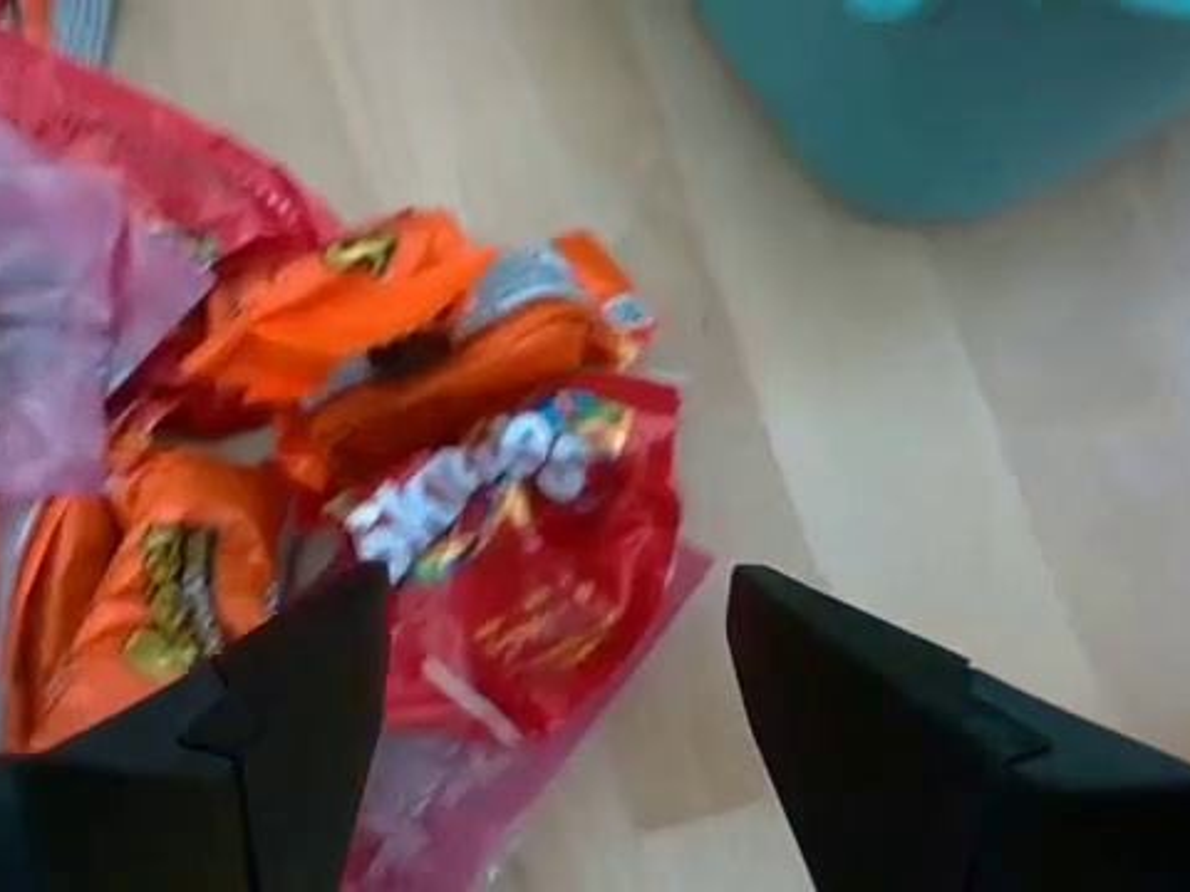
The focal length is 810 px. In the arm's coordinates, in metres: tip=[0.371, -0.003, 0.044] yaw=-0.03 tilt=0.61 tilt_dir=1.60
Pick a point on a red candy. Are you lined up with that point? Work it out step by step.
Red candy: at (524, 558)
Going straight down, the gripper lands at: (563, 598)
Error right in the image ≈ -0.005 m
Error up in the image ≈ 0.007 m
Image right, in the arm's axes = (cos(yaw), sin(yaw)) = (cos(-0.03), sin(-0.03)) = (1.000, -0.030)
Image up, in the arm's axes = (-sin(yaw), cos(yaw)) = (0.030, 1.000)
Move = error right * image right + error up * image up = -0.005 * (1.000, -0.030) + 0.007 * (0.030, 1.000) = (-0.005, 0.007) m
New position = tip + move = (0.371, -0.003) + (-0.005, 0.007) = (0.366, 0.004) m
Distance to move = sqrt((-0.005)^2 + 0.007^2) = 0.009 m
Lined up (within 0.02 m)? 0.009 < 0.02, so yes
